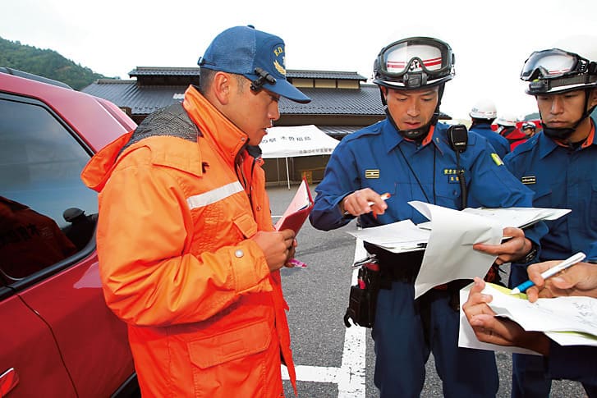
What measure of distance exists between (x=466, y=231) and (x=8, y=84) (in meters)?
1.92

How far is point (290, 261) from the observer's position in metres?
1.54

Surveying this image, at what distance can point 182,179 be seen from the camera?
1062 mm

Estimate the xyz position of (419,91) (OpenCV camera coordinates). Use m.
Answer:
(0.60, -0.54, 1.66)

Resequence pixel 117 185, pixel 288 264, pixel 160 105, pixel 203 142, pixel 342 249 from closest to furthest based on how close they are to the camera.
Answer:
pixel 117 185, pixel 203 142, pixel 288 264, pixel 342 249, pixel 160 105

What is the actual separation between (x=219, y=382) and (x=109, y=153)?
89 cm

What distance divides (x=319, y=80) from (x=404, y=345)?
74.8ft

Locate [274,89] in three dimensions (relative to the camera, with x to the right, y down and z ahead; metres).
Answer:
(-0.10, -0.44, 1.34)

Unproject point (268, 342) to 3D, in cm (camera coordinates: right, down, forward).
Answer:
(-11, 54, 126)

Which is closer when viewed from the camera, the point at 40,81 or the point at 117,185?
the point at 117,185

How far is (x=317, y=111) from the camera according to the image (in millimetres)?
18984

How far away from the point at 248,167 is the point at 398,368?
121 centimetres

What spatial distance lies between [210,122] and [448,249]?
3.39ft

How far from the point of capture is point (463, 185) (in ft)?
5.41

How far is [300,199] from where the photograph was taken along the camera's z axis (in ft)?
4.64

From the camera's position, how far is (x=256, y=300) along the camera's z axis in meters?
1.29

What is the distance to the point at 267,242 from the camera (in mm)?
1197

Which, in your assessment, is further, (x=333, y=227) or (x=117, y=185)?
(x=333, y=227)

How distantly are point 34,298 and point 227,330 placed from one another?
0.69 meters

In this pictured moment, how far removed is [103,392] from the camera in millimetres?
1377

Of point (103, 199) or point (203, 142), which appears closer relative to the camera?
point (103, 199)

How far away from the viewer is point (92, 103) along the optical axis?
184cm

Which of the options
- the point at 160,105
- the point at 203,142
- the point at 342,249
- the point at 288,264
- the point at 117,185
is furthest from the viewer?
the point at 160,105
